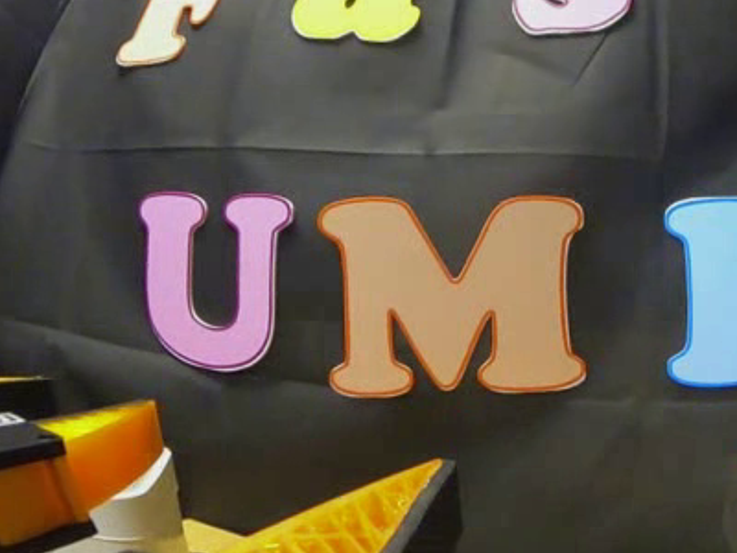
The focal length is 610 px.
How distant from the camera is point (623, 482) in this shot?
2.326 feet

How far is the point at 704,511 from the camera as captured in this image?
0.661 meters

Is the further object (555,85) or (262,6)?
(262,6)

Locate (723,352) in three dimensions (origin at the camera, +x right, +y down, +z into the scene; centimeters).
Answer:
(44.5, 11.8, 67.3)

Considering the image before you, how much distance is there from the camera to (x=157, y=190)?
931 mm

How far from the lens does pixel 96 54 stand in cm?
95.9

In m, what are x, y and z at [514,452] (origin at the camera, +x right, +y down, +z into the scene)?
(0.183, 0.269, 0.768)

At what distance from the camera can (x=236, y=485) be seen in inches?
35.46

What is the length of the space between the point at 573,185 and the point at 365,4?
19.39 inches

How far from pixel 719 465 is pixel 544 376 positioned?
0.273 m

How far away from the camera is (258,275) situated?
901mm

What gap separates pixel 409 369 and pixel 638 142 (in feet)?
1.542

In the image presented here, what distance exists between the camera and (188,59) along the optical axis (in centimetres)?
96.0

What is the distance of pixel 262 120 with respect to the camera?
3.050 ft

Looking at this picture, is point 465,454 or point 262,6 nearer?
point 465,454

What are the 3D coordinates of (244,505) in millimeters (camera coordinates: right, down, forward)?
(-228, 405, 899)

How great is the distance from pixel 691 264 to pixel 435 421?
0.421m

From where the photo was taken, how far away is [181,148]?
0.938 metres

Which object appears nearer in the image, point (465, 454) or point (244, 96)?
point (465, 454)

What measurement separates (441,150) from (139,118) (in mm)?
522

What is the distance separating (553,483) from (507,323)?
0.256 m
